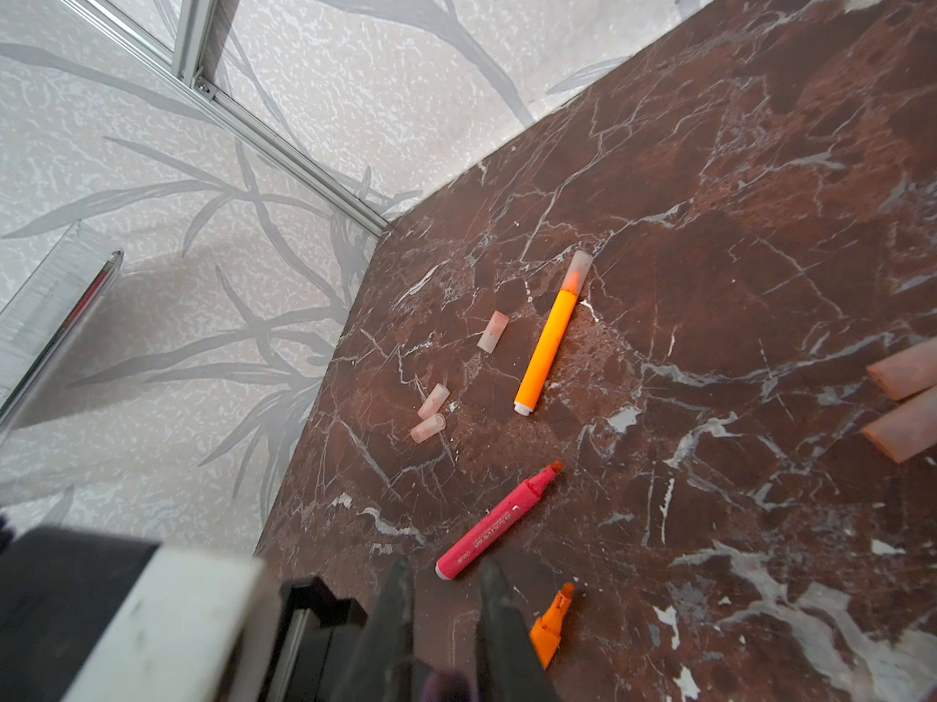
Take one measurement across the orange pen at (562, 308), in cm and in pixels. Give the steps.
True size: about 13.5 cm
Edges: (521, 413), (585, 251)
Size in pixels = sqrt((585 - 521)^2 + (413 - 251)^2) = 174 px
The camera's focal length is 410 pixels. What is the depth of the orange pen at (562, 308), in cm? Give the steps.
Distance from the camera = focal length * true size / size in pixels = 410 * 13.5 / 174 = 31.8 cm
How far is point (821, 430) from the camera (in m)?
0.184
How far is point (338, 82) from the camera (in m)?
0.605
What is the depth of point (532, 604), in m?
0.251
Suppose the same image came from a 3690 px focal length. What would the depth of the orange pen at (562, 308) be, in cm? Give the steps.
Distance from the camera = focal length * true size / size in pixels = 3690 * 13.5 / 174 = 286.3 cm
